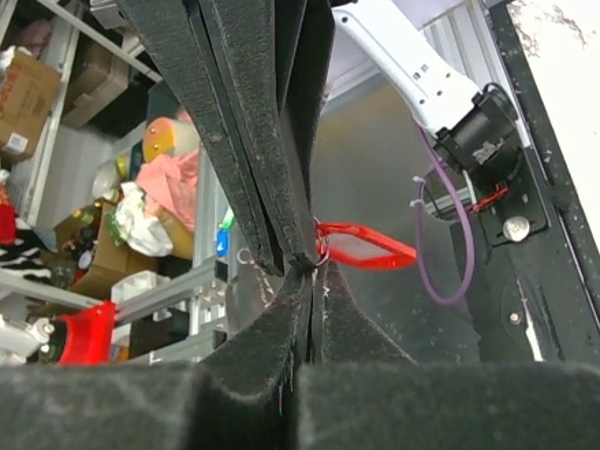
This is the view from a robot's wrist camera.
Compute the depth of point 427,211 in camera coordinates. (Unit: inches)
The camera is 26.7 inches from point 427,211.
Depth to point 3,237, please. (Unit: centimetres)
Its depth is about 180.7 centimetres.
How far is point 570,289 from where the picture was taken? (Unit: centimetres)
Point 570,289 sits about 53.4 centimetres away.
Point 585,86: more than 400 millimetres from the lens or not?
Yep.
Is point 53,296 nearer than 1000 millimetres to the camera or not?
Nope.
